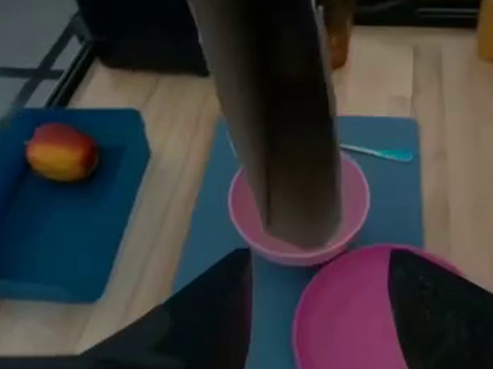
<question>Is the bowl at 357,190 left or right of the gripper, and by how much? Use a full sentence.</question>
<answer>Measured sideways from the fingers, the position of the bowl at 357,190 is 6.8 cm to the right.</answer>
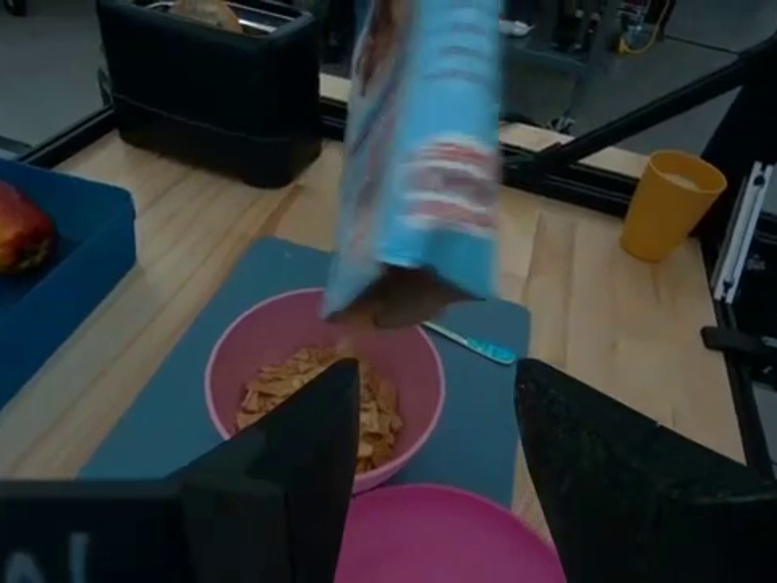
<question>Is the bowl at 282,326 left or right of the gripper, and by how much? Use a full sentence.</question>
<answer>Measured sideways from the fingers, the position of the bowl at 282,326 is 9.7 cm to the left.</answer>
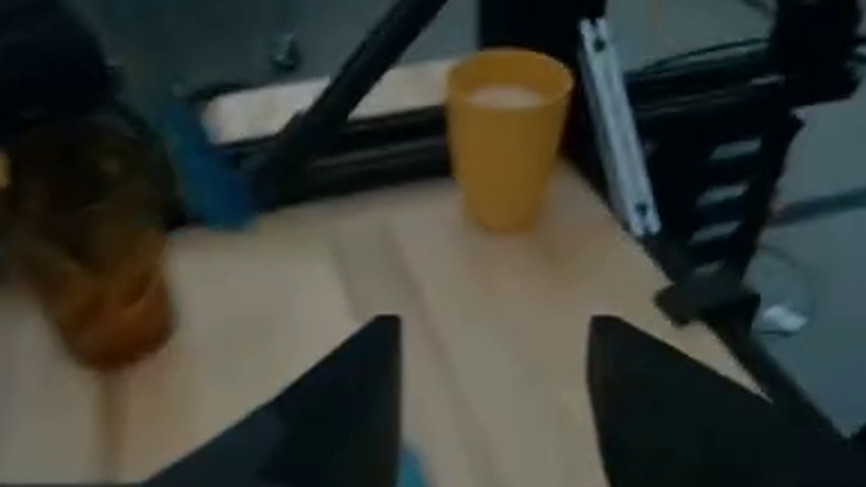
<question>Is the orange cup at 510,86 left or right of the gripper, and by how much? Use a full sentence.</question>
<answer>Measured sideways from the fingers, the position of the orange cup at 510,86 is 3.4 cm to the right.</answer>
